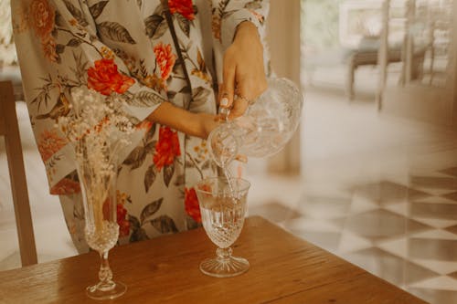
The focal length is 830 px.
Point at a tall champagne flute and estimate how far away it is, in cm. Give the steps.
Pixel: (100, 220)
Edges: (85, 149), (107, 298)
Span in the image = sqrt((107 - 85)^2 + (298 - 149)^2) = 151 px
Physical span ≈ 20.4 cm
Distance = focal length * physical span / span in the image = 830 * 20.4 / 151 = 112.1 cm
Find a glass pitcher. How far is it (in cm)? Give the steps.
Pixel: (260, 125)
Edges: (213, 160), (301, 93)
Span in the image = sqrt((301 - 213)^2 + (160 - 93)^2) = 111 px
Physical span ≈ 17.2 cm
Distance = focal length * physical span / span in the image = 830 * 17.2 / 111 = 128.6 cm
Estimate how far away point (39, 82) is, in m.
1.335
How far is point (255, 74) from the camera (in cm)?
129.4
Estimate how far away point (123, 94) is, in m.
1.291
